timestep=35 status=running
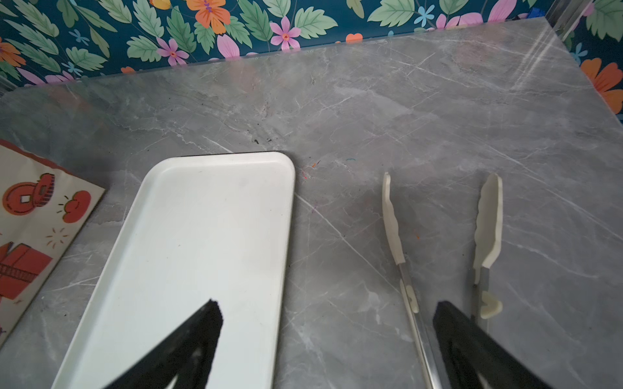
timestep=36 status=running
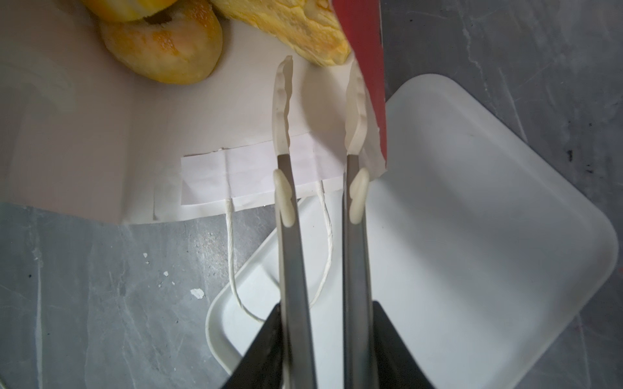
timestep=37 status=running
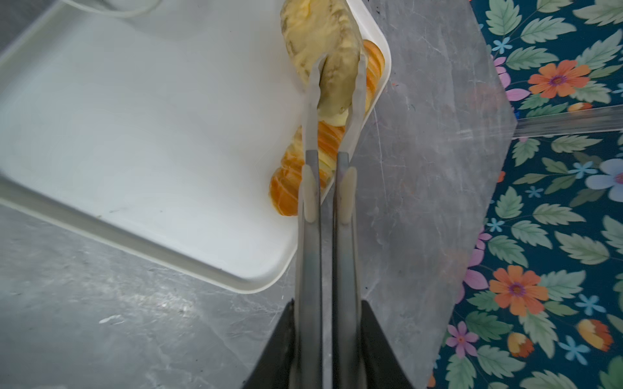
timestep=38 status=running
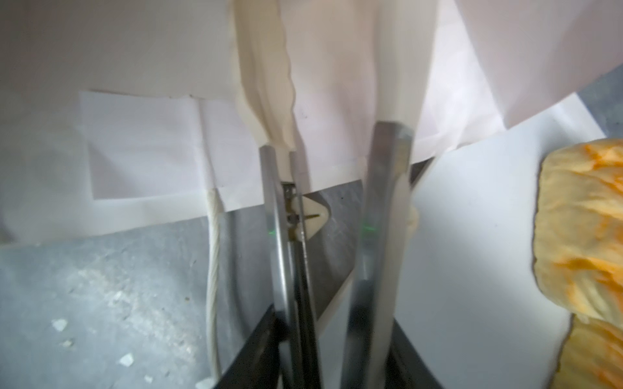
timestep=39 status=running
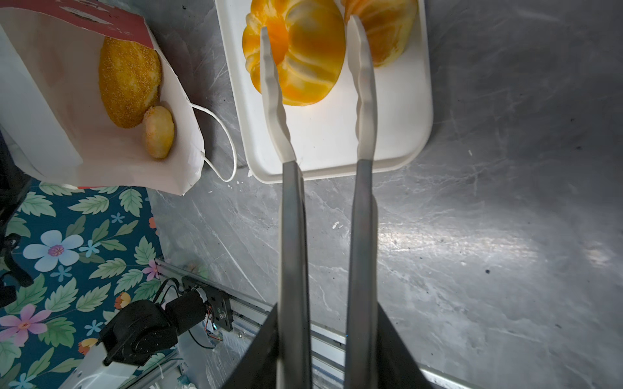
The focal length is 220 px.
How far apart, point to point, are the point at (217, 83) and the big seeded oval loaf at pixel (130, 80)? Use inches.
~6.9 inches

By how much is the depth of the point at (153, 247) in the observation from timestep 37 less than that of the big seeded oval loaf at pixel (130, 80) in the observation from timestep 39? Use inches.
7.6 inches

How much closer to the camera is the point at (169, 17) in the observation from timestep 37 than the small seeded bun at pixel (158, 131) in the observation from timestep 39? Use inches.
8.2 inches

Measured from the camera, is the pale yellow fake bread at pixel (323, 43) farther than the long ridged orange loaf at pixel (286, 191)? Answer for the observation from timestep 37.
no

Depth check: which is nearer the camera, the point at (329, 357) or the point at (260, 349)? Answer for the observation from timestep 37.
the point at (329, 357)

